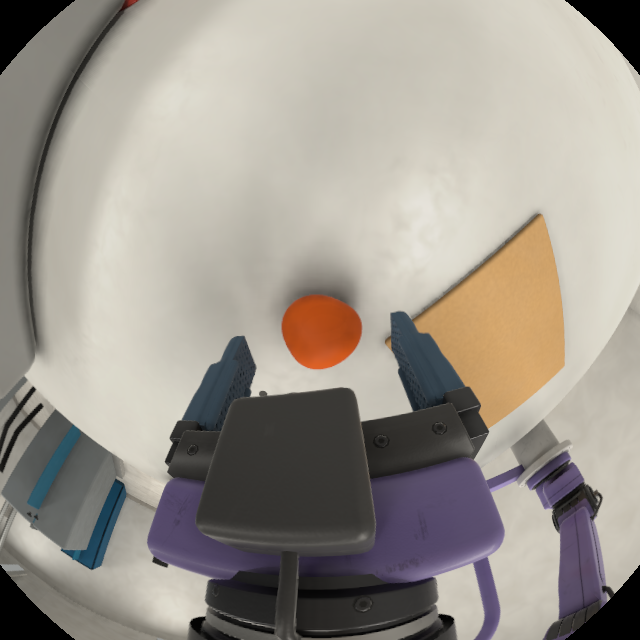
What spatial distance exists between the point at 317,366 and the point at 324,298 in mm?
50

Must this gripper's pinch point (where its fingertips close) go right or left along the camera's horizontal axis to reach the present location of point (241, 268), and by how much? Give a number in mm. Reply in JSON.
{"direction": "left", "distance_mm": 65}

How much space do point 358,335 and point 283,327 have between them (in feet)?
0.180

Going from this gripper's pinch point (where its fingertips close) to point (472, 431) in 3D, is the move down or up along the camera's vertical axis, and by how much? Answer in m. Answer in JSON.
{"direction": "down", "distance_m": 0.023}

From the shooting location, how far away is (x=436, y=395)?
8.3cm

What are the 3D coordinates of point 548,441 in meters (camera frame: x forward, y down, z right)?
(0.326, 0.277, 0.521)

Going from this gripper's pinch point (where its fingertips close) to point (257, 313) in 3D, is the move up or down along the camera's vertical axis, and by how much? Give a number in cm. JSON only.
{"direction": "up", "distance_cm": 2.0}

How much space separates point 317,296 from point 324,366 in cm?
5.2

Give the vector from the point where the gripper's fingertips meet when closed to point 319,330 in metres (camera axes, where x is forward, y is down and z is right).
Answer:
(0.005, -0.008, 0.000)

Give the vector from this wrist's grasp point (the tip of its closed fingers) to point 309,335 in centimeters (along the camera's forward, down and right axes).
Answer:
(0.5, -0.4, -0.6)

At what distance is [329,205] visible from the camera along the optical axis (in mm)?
170

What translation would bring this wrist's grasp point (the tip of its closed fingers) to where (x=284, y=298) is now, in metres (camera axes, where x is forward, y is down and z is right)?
(0.048, -0.033, -0.030)

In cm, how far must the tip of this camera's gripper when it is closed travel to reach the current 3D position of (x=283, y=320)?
3.6

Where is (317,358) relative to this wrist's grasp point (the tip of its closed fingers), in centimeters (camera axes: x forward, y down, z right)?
(0.7, 1.2, -0.1)

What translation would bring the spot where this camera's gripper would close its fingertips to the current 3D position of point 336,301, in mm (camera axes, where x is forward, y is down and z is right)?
(24, -28, 13)

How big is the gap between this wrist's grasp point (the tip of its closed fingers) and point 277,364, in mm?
96

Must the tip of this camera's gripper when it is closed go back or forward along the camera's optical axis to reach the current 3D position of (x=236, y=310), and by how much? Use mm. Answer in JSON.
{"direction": "forward", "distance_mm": 53}

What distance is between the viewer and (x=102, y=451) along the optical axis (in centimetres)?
178.8

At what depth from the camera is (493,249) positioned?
7.17 inches

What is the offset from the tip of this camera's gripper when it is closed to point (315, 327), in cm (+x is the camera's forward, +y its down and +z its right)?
(0.5, -1.0, -0.2)
